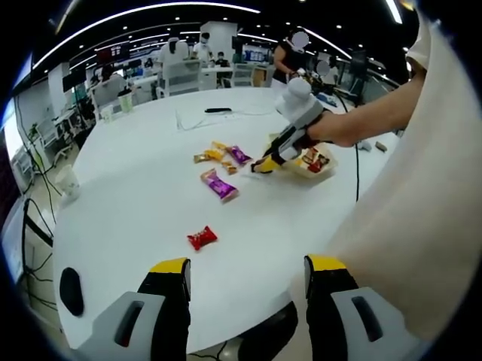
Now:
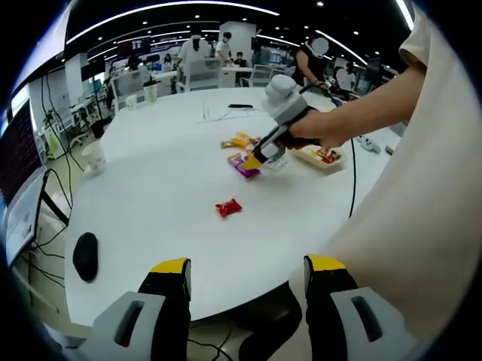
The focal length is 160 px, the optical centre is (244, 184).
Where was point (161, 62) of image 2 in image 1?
[142, 67]
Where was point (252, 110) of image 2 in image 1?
[231, 113]
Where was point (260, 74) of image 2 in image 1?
[241, 73]
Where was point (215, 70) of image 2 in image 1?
[195, 72]
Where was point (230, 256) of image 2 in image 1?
[208, 294]
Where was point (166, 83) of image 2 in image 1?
[146, 89]
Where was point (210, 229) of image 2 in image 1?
hidden
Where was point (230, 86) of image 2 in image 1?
[211, 87]
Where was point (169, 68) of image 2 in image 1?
[150, 73]
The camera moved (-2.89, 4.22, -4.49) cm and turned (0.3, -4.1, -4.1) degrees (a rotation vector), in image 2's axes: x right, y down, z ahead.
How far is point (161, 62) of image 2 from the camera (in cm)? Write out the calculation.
In image 1: (142, 67)
Lens distortion: too large to triangulate
Depth: about 350.7 cm
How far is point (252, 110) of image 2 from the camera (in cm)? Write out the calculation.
In image 1: (231, 113)
Lens distortion: too large to triangulate
Depth: about 70.0 cm
